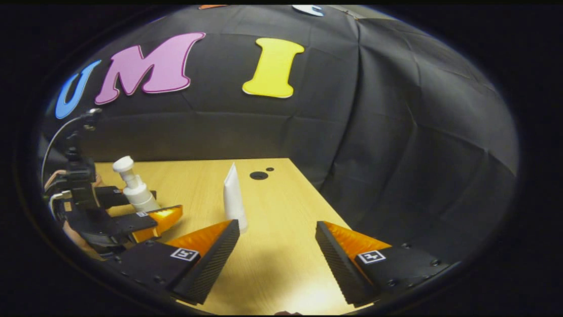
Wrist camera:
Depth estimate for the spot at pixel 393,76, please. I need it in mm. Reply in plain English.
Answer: I'd estimate 486 mm.
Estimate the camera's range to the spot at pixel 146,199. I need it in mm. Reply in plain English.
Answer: It's roughly 184 mm from the lens.
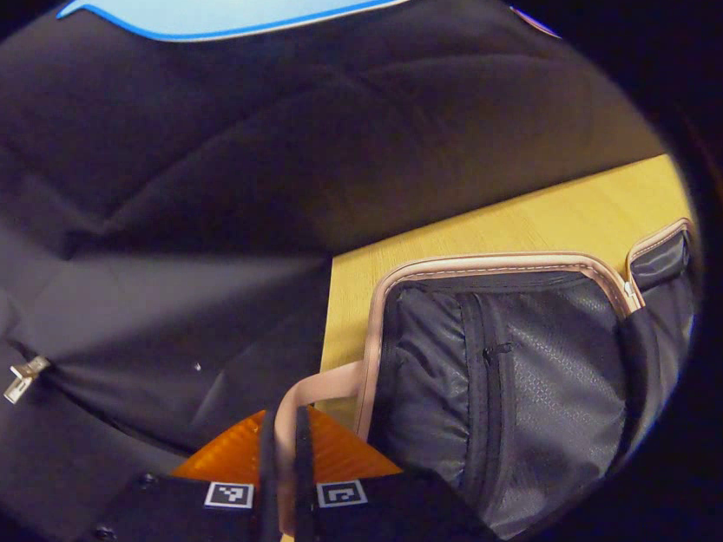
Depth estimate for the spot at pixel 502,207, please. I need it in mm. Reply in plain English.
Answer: I'd estimate 358 mm.
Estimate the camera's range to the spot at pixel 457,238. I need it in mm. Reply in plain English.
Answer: It's roughly 369 mm from the lens.
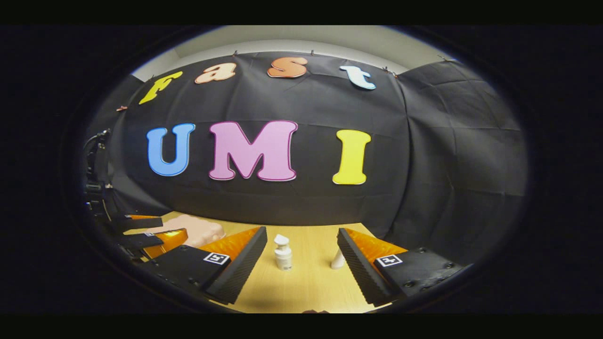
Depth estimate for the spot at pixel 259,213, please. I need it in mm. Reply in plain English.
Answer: I'd estimate 624 mm.
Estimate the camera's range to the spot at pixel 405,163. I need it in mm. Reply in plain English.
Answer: It's roughly 703 mm from the lens.
